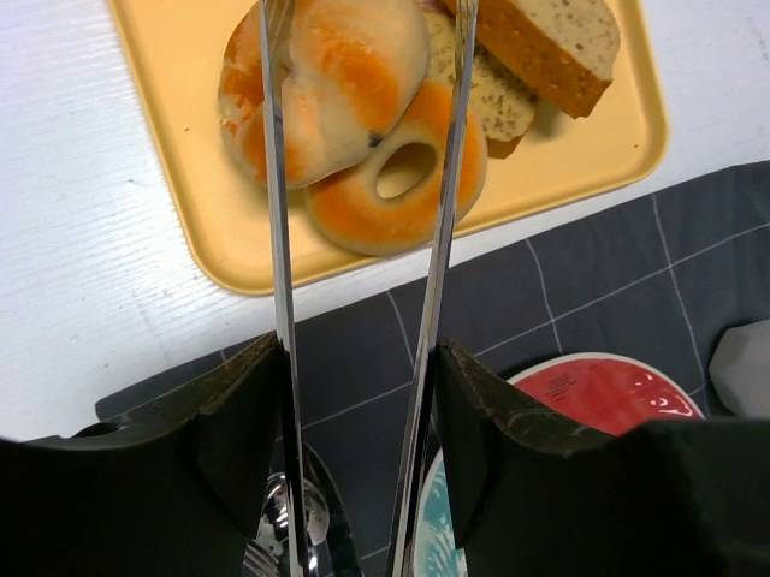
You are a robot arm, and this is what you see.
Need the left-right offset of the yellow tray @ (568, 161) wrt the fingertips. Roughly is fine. The arm's lateral step to align the jaws with the yellow tray @ (568, 161) is 5 in right.
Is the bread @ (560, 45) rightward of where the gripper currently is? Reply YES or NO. YES.
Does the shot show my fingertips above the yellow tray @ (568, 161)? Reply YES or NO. NO.
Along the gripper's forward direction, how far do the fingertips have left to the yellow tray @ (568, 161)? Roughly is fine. Along the gripper's pointing direction, the yellow tray @ (568, 161) lies ahead of the fingertips by 7 in.
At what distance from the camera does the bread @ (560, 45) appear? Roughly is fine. Judging by eye, the bread @ (560, 45) is 9 in from the camera.
